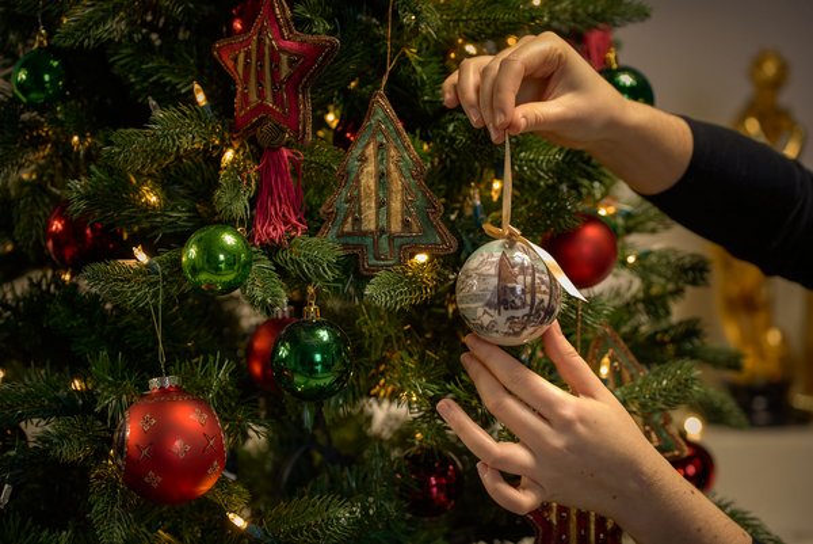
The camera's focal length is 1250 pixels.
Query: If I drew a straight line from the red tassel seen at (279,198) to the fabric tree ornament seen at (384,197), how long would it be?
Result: 0.08m
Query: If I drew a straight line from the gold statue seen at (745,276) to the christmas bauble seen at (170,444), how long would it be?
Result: 1.56m
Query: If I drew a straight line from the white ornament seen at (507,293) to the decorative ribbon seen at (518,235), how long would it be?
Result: 0.05m
